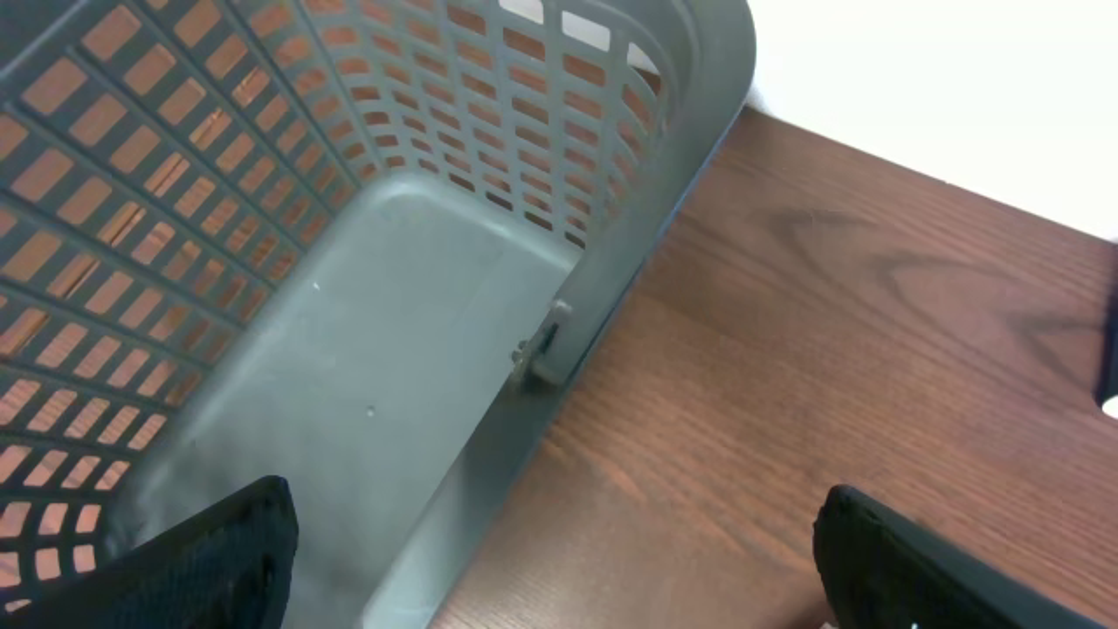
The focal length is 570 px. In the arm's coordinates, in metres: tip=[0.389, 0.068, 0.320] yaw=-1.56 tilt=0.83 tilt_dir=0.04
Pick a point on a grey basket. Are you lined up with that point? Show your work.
Grey basket: at (397, 168)
Spot straight below the gripper: (574, 530)
Offset right in the image: about -0.143 m
Offset up in the image: about 0.273 m
Image right, in the arm's axes = (cos(yaw), sin(yaw)) = (cos(-1.56), sin(-1.56)) = (0.011, -1.000)
Image up, in the arm's axes = (-sin(yaw), cos(yaw)) = (1.000, 0.011)
Move = offset right * image right + offset up * image up = -0.143 * (0.011, -1.000) + 0.273 * (1.000, 0.011) = (0.271, 0.146) m
Target = tip + move = (0.389, 0.068) + (0.271, 0.146) = (0.660, 0.214) m
Length of the move = sqrt(0.271^2 + 0.146^2) = 0.308 m
Lined up (within 0.02 m)? 0.308 >= 0.02, so no
